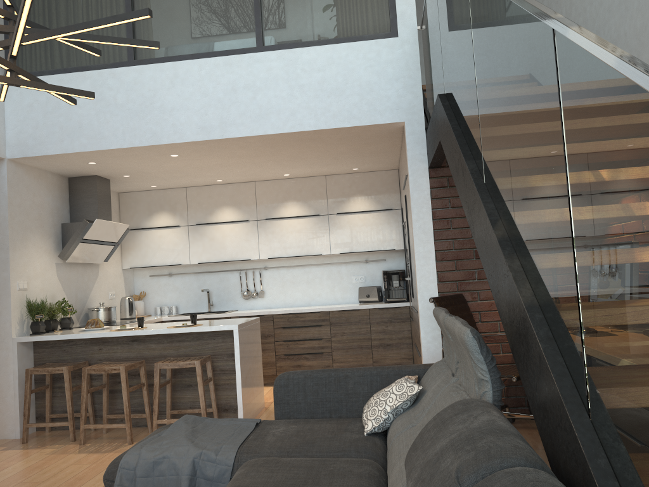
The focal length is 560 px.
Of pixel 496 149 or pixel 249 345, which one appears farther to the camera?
pixel 249 345

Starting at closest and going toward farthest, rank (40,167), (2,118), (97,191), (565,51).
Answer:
(565,51), (2,118), (40,167), (97,191)

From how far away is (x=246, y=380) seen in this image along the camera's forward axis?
473cm

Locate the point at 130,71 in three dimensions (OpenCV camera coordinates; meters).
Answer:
(-1.67, -1.47, 4.82)

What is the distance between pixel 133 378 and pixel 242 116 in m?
2.45

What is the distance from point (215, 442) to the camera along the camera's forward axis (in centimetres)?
271

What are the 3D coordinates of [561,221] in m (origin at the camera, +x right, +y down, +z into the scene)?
(0.59, -0.05, 1.40)

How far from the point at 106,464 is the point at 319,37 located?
144 inches

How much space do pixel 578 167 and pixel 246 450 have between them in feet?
6.58

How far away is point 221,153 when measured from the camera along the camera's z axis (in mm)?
5218

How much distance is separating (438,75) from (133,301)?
451 centimetres

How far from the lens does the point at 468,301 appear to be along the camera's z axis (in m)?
4.42

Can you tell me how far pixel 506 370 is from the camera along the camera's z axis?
387 centimetres

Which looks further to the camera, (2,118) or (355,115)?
(2,118)

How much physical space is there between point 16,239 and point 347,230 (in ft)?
11.3

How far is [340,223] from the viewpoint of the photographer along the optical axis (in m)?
6.65

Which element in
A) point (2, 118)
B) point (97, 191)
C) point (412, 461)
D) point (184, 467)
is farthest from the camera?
point (97, 191)

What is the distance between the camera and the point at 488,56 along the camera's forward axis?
2128 millimetres

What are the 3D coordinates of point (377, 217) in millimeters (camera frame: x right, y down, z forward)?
(622, -309, 6605)

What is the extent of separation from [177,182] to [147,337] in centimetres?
223

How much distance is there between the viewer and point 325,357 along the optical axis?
6319 mm

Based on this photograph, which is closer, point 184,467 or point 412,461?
point 412,461

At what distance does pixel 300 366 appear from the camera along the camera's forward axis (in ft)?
20.8
